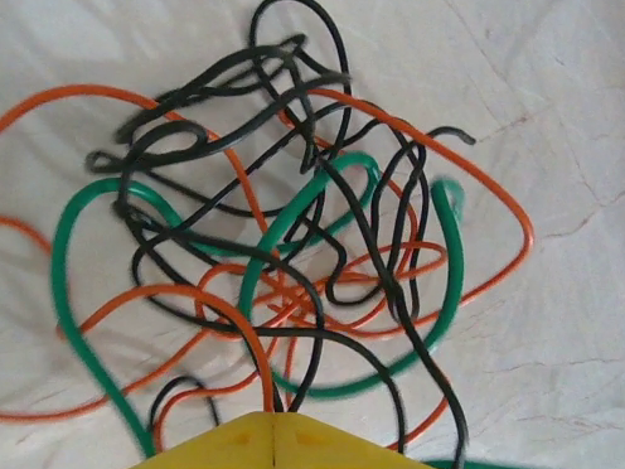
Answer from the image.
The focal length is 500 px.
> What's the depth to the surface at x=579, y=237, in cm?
About 19.5 centimeters
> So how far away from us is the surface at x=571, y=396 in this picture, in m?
About 0.214 meters
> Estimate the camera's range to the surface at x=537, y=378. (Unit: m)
About 0.200 meters
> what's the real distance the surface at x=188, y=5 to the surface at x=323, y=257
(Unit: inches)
About 2.8 inches
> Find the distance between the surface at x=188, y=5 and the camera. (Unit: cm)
About 11.0 centimeters
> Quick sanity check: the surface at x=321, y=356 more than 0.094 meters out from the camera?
Yes
